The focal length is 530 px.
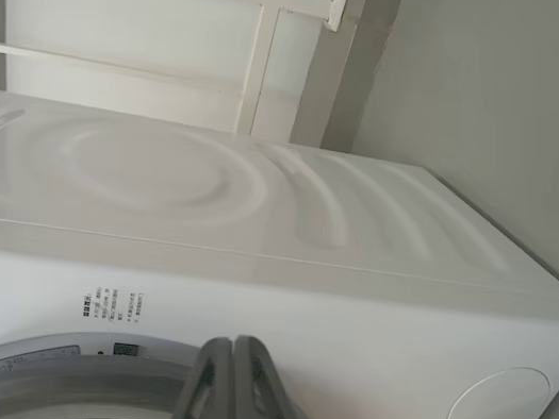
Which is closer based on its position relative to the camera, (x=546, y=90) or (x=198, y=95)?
(x=546, y=90)

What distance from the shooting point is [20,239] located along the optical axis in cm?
36.4

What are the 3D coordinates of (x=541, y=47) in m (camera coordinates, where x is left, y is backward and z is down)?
(-0.295, -0.647, -0.182)

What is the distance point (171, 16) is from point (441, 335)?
2.796 feet

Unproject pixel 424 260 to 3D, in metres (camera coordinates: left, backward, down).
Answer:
(-0.128, -0.484, 0.047)

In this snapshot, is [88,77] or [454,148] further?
[88,77]

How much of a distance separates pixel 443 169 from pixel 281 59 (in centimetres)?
49.0

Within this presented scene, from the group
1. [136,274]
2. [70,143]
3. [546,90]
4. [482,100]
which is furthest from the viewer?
[482,100]

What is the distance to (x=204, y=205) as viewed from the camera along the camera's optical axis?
48.0cm

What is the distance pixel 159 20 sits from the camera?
3.433ft

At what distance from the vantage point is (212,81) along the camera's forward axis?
1.097 m

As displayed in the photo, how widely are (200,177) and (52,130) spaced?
17.4 cm

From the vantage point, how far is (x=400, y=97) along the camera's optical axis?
950 mm

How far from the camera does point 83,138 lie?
54.7 cm

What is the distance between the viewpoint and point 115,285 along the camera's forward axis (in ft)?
1.208

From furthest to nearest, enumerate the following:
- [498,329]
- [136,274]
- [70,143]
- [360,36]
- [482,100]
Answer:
1. [360,36]
2. [482,100]
3. [70,143]
4. [498,329]
5. [136,274]

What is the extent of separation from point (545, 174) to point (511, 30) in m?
0.212

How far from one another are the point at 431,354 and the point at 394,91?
2.066 feet

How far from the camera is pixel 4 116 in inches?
21.86

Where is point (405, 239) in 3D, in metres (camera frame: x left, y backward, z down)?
(-0.117, -0.510, 0.030)

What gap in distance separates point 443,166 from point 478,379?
39.3 centimetres

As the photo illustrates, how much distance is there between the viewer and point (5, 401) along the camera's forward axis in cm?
34.7

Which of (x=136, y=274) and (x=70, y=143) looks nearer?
(x=136, y=274)
